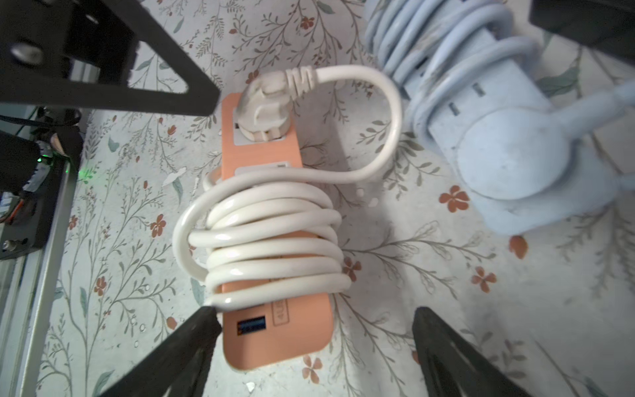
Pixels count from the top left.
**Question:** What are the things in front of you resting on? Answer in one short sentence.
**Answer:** They are resting on a pale surface printed with flowers and leafy stems.

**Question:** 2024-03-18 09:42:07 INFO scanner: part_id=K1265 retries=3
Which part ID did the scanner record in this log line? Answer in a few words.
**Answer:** Part ID K1265

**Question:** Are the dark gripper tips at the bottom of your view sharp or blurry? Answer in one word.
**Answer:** Blurry

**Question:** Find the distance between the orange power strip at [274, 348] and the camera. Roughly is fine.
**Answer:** In camera coordinates, the orange power strip at [274, 348] has a depth of 9 centimetres.

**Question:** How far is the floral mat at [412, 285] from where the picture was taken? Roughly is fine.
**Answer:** The estimated depth of the floral mat at [412, 285] from the camera is 14 centimetres.

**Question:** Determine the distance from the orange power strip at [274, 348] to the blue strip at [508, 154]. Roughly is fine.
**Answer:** As the crow flies, the orange power strip at [274, 348] to the blue strip at [508, 154] is 12 centimetres.

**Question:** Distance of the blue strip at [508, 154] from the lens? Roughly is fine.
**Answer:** As far as I can tell, the blue strip at [508, 154] is 9 centimetres from the camera.

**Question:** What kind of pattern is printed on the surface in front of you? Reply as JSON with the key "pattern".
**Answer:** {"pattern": "floral"}

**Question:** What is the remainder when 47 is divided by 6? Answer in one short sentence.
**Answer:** The remainder is 5.

